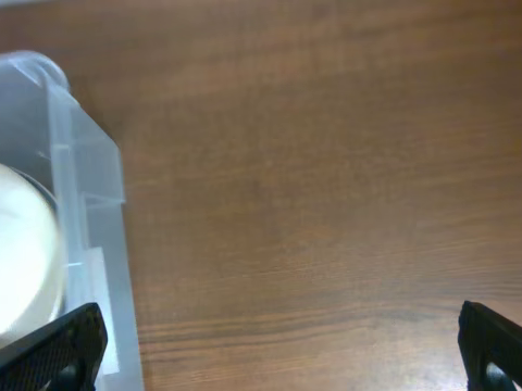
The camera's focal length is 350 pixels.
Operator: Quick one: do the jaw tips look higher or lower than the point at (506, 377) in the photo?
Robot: Higher.
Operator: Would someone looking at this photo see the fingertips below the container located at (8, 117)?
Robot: Yes.
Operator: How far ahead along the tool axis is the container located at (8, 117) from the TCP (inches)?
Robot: About 8.8 inches.
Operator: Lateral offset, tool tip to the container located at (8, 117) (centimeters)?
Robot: Left 22.7 centimeters.
